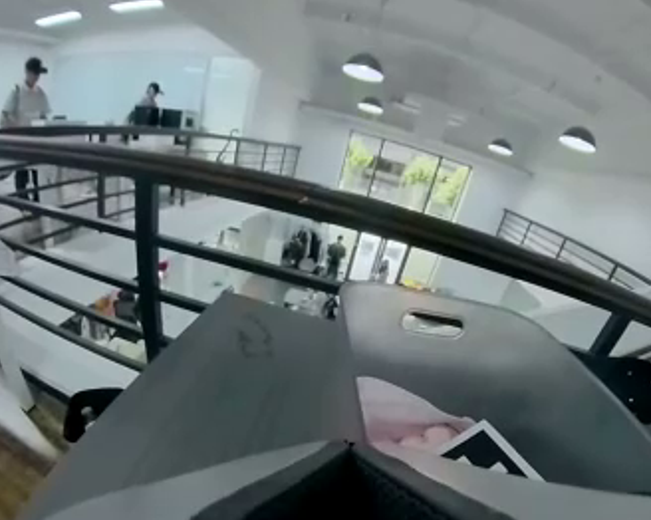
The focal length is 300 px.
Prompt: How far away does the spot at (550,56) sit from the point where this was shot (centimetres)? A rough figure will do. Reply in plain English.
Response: The range from the camera to the spot at (550,56) is 329 cm.

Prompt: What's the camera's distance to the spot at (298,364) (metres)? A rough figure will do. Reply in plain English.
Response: The spot at (298,364) appears at a camera distance of 0.52 m.

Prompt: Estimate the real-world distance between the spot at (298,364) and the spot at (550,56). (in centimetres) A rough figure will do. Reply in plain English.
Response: The spot at (298,364) and the spot at (550,56) sit about 534 cm from each other.

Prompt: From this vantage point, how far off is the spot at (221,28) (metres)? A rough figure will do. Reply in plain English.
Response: Along the camera's viewing axis, the spot at (221,28) is 2.97 m out.

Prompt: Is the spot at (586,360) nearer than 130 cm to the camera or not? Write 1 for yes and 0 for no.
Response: 1

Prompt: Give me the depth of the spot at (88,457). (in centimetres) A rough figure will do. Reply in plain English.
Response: From the viewpoint of this photo, the spot at (88,457) is 26 cm away.

